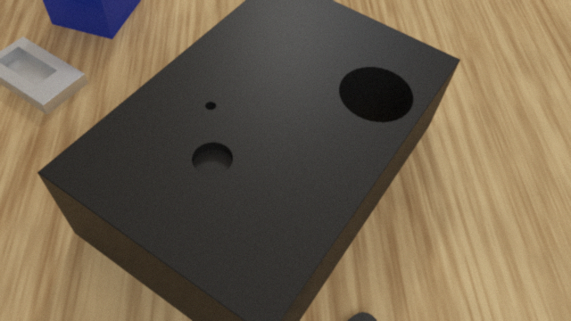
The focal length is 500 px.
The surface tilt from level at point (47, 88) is 0°.
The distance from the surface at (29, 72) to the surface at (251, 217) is 23.3 cm.
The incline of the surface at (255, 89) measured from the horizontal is 0°.
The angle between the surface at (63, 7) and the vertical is 0°.
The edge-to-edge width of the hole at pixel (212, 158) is 2.1 cm.
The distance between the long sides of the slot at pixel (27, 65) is 1.9 cm.
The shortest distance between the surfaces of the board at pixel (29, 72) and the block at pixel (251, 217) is 8.4 cm.
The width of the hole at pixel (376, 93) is 4.4 cm.
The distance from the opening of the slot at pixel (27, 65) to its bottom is 0.7 cm.
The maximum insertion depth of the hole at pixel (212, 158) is 0.6 cm.
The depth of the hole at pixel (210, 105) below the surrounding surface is 0.6 cm.
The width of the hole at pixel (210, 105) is 0.6 cm.
